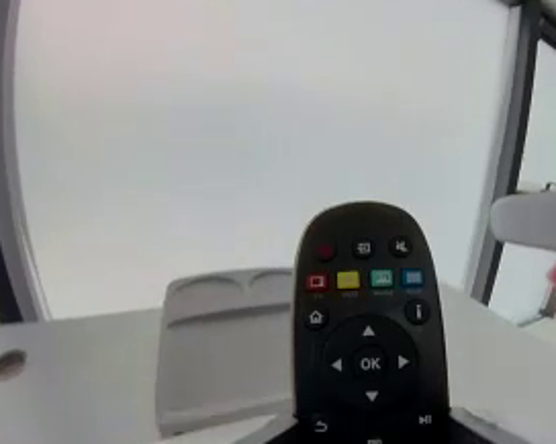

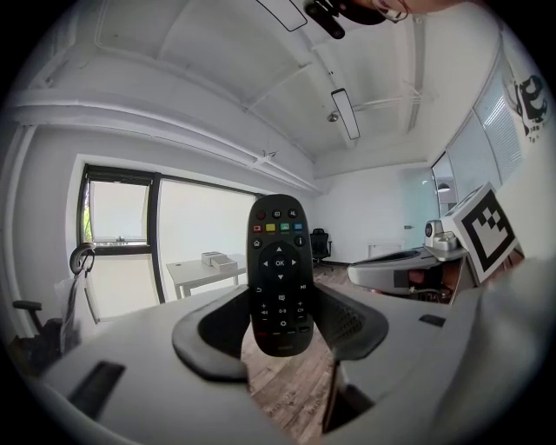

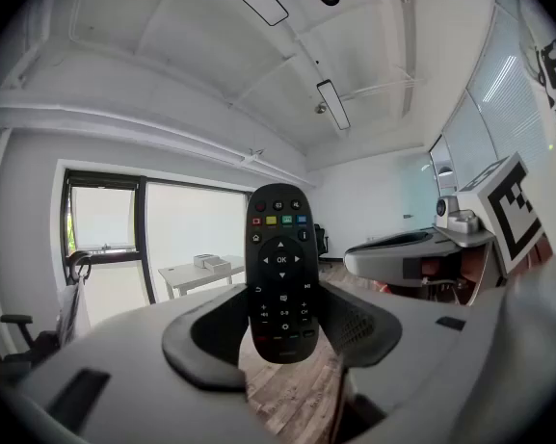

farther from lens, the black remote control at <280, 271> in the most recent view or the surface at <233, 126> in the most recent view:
the surface at <233, 126> in the most recent view
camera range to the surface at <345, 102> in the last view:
86.8 in
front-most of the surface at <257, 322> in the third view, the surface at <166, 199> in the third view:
the surface at <257, 322> in the third view
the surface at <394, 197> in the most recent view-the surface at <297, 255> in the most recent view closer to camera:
the surface at <297, 255> in the most recent view
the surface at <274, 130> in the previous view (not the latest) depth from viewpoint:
92.7 in
